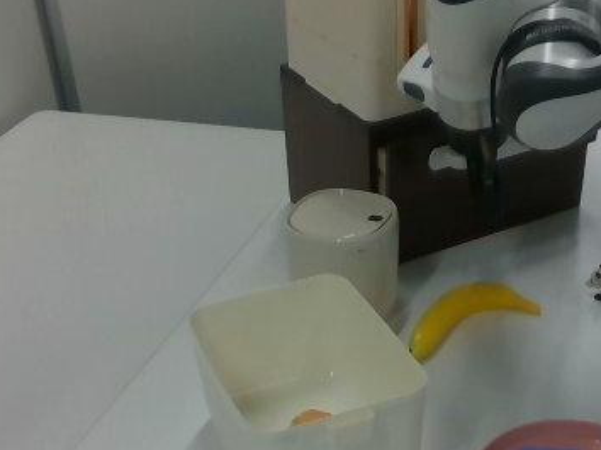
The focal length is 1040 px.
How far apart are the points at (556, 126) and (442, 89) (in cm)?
16.5
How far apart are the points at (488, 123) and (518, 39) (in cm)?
13.1
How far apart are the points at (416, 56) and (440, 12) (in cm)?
15.8
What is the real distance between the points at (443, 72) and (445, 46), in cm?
4.3
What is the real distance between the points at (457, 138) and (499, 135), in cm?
4.7
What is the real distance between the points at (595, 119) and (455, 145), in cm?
22.8
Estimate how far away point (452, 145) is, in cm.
118.2
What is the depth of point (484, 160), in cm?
118.6
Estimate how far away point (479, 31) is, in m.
1.005
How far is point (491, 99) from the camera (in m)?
1.091
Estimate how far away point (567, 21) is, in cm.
98.3
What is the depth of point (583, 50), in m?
0.973
